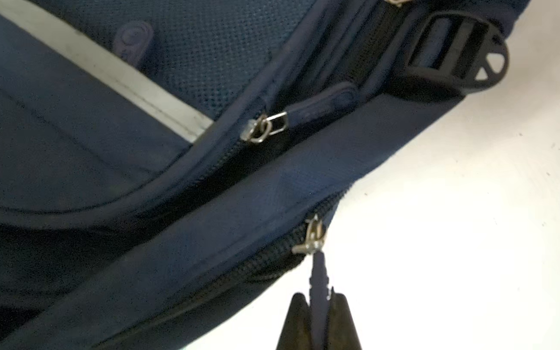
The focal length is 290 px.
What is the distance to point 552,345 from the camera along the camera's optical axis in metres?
0.182

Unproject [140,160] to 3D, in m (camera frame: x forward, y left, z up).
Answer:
(0.100, 0.044, 0.005)

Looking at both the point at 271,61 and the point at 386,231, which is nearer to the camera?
the point at 271,61

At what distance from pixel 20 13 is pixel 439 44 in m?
0.166

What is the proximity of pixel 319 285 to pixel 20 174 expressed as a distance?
97 mm

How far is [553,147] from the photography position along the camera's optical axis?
182 mm

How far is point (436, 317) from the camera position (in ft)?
0.611

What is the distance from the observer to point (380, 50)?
0.384 feet

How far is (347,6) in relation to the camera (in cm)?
12.1

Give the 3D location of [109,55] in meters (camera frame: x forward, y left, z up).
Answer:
(0.107, 0.059, 0.040)

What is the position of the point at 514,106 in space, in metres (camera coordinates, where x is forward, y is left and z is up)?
(0.184, -0.169, 0.046)

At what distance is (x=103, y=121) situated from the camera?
10.1 cm

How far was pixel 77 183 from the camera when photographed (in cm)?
10.0

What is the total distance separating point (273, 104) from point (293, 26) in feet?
0.100

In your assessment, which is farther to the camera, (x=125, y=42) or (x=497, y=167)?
(x=497, y=167)

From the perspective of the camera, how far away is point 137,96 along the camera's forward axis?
0.104m

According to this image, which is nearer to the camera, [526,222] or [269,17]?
[269,17]

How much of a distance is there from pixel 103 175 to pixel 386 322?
17.6cm

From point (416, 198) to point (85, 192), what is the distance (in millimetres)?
176

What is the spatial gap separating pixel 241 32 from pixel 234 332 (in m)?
0.163

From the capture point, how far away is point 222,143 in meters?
0.102
